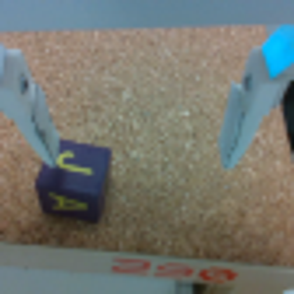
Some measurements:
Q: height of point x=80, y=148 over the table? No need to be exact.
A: 34 mm.
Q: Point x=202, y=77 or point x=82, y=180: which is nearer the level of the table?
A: Point x=202, y=77.
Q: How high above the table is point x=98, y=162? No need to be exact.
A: 34 mm.
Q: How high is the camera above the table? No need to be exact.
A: 209 mm.
